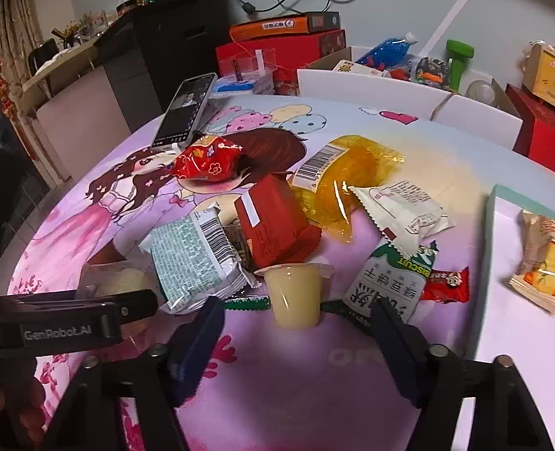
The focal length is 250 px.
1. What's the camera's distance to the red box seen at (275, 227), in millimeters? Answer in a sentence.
It's 163 mm away.
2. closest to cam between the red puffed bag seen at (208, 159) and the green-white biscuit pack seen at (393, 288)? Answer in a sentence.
The green-white biscuit pack is in front.
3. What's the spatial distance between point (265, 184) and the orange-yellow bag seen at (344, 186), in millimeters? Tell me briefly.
Roughly 57 mm in a straight line.
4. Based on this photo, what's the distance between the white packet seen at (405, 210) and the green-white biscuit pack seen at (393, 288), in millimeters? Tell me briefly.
Around 52 mm, point to point.
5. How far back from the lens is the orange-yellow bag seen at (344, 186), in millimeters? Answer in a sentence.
I'd estimate 176 mm.
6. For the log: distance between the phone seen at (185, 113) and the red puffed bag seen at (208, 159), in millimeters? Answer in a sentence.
It comes to 186 mm.
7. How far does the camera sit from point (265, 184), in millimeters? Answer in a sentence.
Point (265, 184) sits about 179 mm away.
